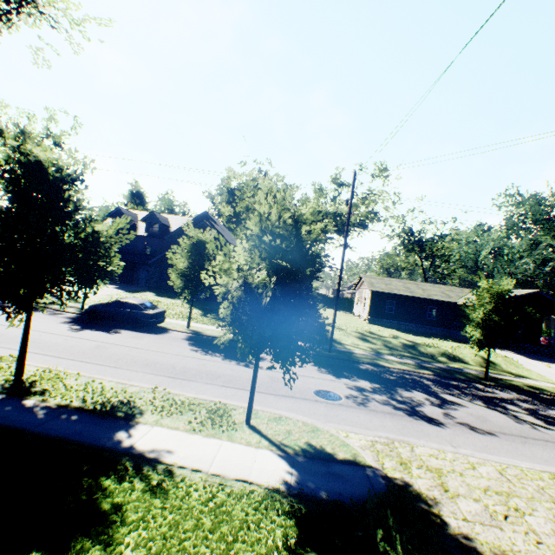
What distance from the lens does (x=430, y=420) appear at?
983 cm

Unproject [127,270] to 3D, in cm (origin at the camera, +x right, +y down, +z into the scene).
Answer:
(-2064, -90, 3828)

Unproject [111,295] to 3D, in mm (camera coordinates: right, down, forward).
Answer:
(-16850, 1804, 28156)

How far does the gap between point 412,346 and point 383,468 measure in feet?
63.6

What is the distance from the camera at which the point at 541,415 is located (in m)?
12.1

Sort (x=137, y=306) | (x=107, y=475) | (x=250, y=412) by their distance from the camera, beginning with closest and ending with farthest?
(x=107, y=475)
(x=250, y=412)
(x=137, y=306)

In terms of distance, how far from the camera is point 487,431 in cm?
962

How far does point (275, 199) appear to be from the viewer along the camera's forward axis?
22.6 m

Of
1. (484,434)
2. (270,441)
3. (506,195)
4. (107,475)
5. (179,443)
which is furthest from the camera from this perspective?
(506,195)

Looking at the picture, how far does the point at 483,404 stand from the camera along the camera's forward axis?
40.9 feet

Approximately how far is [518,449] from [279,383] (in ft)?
25.9

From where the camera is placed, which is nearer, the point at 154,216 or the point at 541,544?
the point at 541,544

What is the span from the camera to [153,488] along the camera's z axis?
4.83 meters

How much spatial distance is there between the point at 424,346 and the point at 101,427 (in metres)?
24.2

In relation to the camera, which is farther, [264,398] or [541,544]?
[264,398]

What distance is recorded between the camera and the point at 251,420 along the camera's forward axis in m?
7.80

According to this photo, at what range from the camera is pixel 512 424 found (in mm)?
10586

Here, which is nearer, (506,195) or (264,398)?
(264,398)

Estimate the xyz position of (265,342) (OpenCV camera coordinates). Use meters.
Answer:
(-0.30, 1.68, 7.11)

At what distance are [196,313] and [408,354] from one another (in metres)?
18.4

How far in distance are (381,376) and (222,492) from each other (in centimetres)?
1162

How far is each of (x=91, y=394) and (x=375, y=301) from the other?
32.5 metres

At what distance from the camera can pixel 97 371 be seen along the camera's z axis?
32.3 ft
